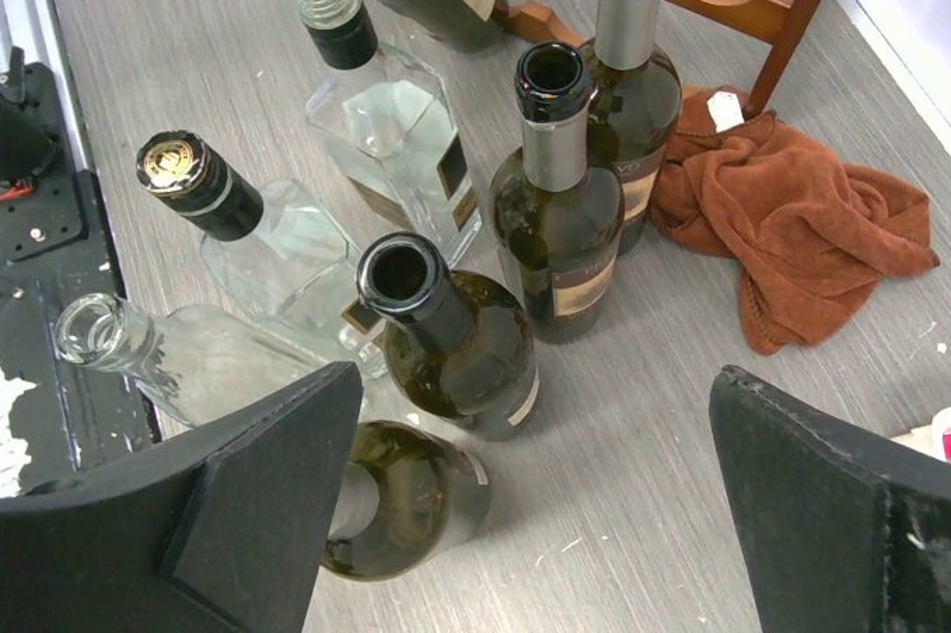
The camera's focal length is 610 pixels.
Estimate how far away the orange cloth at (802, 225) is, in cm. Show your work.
Actual size: about 21.6 cm
Edge pixels: (698, 93), (863, 302)
Size in the image = sqrt((863 - 698)^2 + (302 - 93)^2) = 266 px
Distance from the camera = focal length * actual size / size in the image = 610 * 21.6 / 266 = 49.5 cm
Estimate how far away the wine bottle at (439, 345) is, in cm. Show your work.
Actual size: about 6.8 cm
Edge pixels: (409, 397), (482, 276)
Size in the image = sqrt((482 - 409)^2 + (397 - 276)^2) = 141 px
Distance from the camera = focal length * actual size / size in the image = 610 * 6.8 / 141 = 29.4 cm
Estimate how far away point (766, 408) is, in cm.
11.3
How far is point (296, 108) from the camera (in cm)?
56.3
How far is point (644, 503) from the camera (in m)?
0.45
